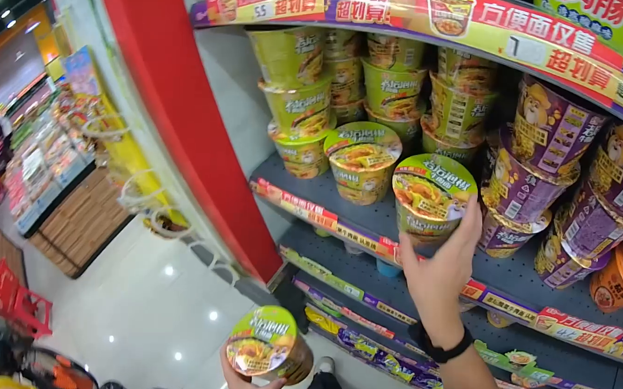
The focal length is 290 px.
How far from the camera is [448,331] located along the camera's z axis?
1.068ft

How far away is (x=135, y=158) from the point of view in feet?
2.566

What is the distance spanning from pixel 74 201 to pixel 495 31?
2407 mm

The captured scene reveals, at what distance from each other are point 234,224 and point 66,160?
6.661 feet

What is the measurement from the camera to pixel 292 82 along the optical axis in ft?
1.415

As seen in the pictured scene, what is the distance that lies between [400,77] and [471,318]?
0.591 m

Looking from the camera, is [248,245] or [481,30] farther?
[248,245]

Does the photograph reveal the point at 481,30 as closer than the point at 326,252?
Yes

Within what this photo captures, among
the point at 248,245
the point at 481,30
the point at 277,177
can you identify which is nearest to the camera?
the point at 481,30

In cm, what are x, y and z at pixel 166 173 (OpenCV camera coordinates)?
(-36.5, -4.9, 64.7)

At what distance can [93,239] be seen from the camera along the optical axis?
76.41 inches

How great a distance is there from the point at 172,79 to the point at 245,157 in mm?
252

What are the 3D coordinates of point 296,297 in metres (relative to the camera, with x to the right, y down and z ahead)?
(-0.071, 0.460, 1.218)

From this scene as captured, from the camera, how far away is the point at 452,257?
335 mm

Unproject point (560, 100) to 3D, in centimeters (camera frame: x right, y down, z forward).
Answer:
(24.9, -9.3, 19.2)

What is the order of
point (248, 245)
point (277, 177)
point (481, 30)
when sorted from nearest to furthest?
point (481, 30)
point (277, 177)
point (248, 245)

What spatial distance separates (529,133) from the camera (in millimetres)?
255

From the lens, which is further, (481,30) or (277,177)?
(277,177)

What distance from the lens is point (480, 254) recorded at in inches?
16.44

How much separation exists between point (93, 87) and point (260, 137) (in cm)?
49.7

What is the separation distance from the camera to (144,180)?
2.824 ft

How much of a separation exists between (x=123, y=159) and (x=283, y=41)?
31.22 inches

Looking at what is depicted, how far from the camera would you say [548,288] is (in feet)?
1.137
